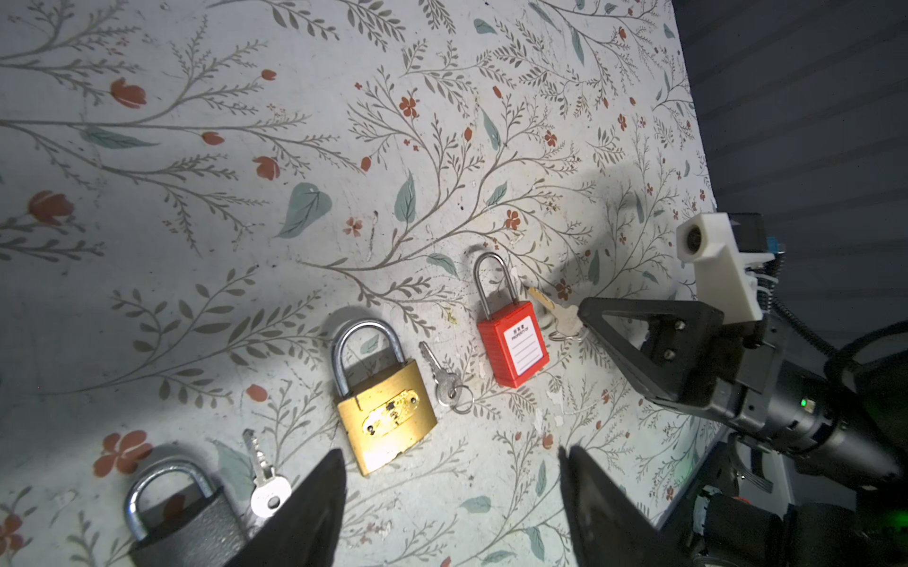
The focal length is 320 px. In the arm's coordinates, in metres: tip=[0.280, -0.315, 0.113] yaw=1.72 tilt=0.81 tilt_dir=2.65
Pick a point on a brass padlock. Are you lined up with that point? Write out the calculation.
Brass padlock: pixel (388, 417)
Where the gripper would land if lowered vertically: (364, 412)
Error right in the picture ≈ 0.014 m
Error up in the picture ≈ -0.004 m
Picture right, in the arm's axes = (cos(yaw), sin(yaw)) = (cos(1.72), sin(1.72)) = (-0.149, 0.989)
Picture up, in the arm's axes = (-sin(yaw), cos(yaw)) = (-0.989, -0.149)
Move = error right × picture right + error up × picture up = 0.014 × (-0.149, 0.989) + (-0.004) × (-0.989, -0.149) = (0.002, 0.014) m
Target = tip + move = (0.280, -0.315) + (0.002, 0.014) = (0.282, -0.301) m
Distance to move = √(0.002² + 0.014²) = 0.014 m
Lined up (within 0.02 m)? 0.014 < 0.02, so yes
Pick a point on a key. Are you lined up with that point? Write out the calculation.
Key: pixel (554, 310)
Where the gripper would land if lowered vertically: (364, 412)
Error right in the picture ≈ 0.164 m
Error up in the picture ≈ 0.055 m
Picture right, in the arm's axes = (cos(yaw), sin(yaw)) = (cos(1.72), sin(1.72)) = (-0.149, 0.989)
Picture up, in the arm's axes = (-sin(yaw), cos(yaw)) = (-0.989, -0.149)
Move = error right × picture right + error up × picture up = 0.164 × (-0.149, 0.989) + 0.055 × (-0.989, -0.149) = (-0.079, 0.154) m
Target = tip + move = (0.280, -0.315) + (-0.079, 0.154) = (0.201, -0.161) m
Distance to move = √((-0.079)² + 0.154²) = 0.173 m
Lined up (within 0.02 m)? 0.173 ≥ 0.02, so no
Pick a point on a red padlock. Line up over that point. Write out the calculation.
Red padlock: pixel (513, 344)
Where the gripper would land if lowered vertically: (364, 412)
Error right in the picture ≈ 0.099 m
Error up in the picture ≈ 0.030 m
Picture right, in the arm's axes = (cos(yaw), sin(yaw)) = (cos(1.72), sin(1.72)) = (-0.149, 0.989)
Picture up, in the arm's axes = (-sin(yaw), cos(yaw)) = (-0.989, -0.149)
Move = error right × picture right + error up × picture up = 0.099 × (-0.149, 0.989) + 0.030 × (-0.989, -0.149) = (-0.044, 0.093) m
Target = tip + move = (0.280, -0.315) + (-0.044, 0.093) = (0.236, -0.222) m
Distance to move = √((-0.044)² + 0.093²) = 0.103 m
Lined up before moving (within 0.02 m)? 0.103 ≥ 0.02, so no
